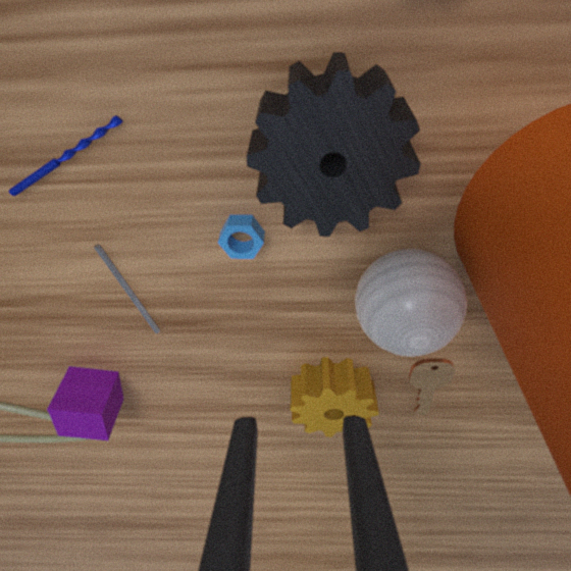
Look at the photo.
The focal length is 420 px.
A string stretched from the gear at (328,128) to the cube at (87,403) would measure 18.9 cm.
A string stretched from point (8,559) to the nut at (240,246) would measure 54.0 cm.
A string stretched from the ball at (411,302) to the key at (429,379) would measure 10.2 cm.
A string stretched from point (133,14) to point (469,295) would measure 17.0 cm.
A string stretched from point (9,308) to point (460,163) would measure 21.6 cm.
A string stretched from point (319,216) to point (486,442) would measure 22.3 cm.
